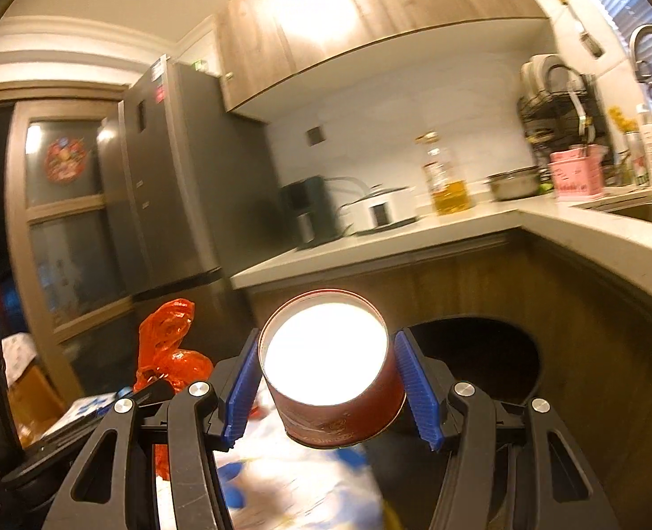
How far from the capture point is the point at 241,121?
1202 millimetres

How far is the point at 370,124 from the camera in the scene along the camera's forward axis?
4.003 ft

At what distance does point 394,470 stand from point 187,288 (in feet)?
3.143

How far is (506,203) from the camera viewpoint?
2.779 feet

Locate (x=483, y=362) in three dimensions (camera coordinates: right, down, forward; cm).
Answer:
(22.2, 13.6, 32.6)

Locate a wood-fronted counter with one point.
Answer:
(555, 232)

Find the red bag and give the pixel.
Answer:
(168, 348)

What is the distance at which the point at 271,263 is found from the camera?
1043mm

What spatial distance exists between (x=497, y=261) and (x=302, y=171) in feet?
3.485

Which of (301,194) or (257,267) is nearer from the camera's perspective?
(257,267)

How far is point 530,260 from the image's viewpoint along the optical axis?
615 millimetres

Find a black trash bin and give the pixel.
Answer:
(480, 357)

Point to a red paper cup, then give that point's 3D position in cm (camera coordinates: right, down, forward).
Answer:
(333, 379), at (0.3, 4.2, 9.5)

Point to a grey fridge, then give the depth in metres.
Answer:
(186, 178), 0.859 metres

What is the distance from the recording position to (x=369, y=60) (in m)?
0.934

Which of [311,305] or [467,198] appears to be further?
[467,198]

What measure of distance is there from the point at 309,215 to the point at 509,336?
98.2cm

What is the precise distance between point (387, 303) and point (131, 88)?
4.755 ft

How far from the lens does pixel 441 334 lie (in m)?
0.361

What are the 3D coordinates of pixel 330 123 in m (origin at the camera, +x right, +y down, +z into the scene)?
(0.023, -0.728, 1.285)

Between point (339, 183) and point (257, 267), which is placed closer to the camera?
point (257, 267)

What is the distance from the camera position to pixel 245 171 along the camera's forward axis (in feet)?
3.905
